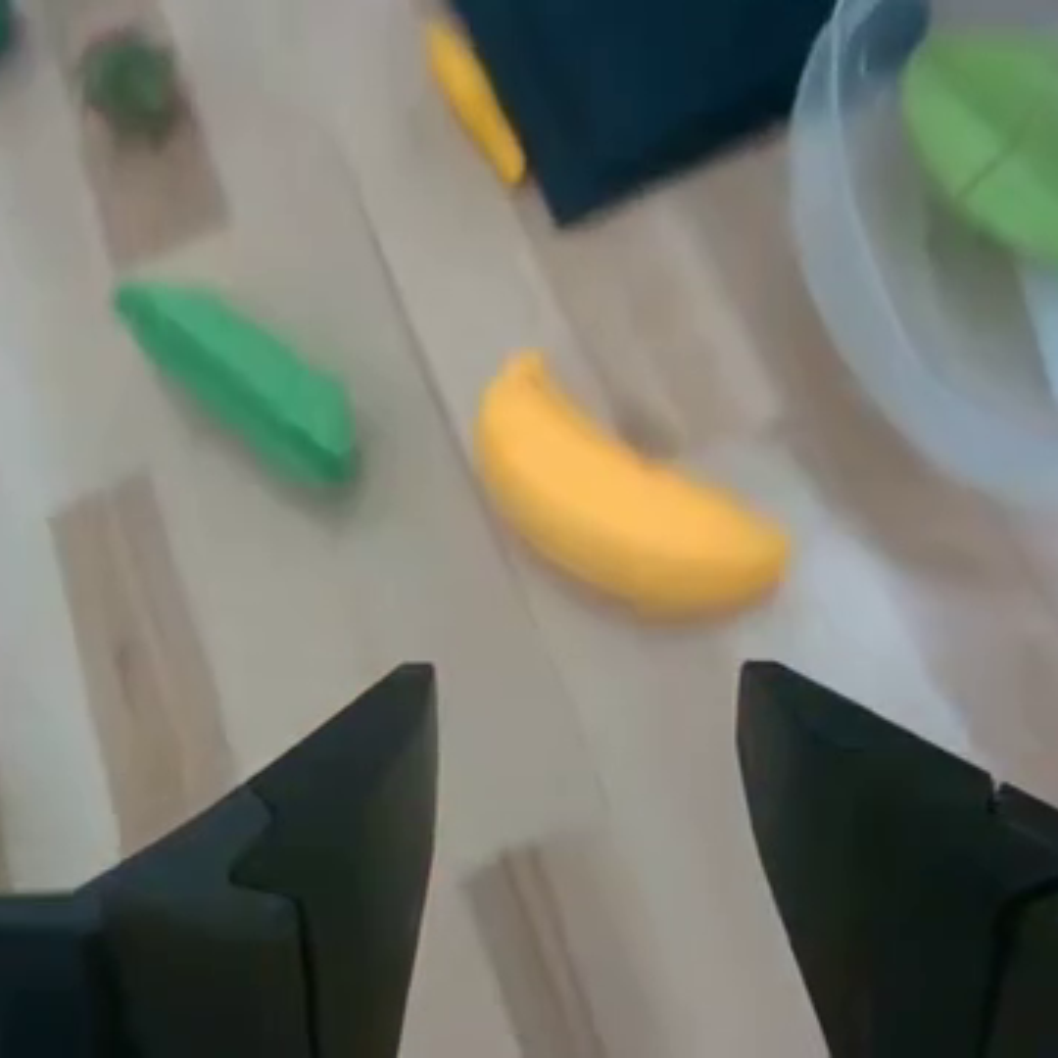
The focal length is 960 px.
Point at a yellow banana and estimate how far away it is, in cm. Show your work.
Position in the image: (645, 530)
Opposite edges: (479, 409), (746, 603)
Apparent size = √((746 − 479)² + (603 − 409)²) = 330 px
Real size ≈ 8.7 cm
Distance = focal length × real size / apparent size = 960 × 8.7 / 330 = 25.3 cm
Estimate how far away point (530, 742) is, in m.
0.26
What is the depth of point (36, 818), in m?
0.28
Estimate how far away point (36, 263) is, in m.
0.34
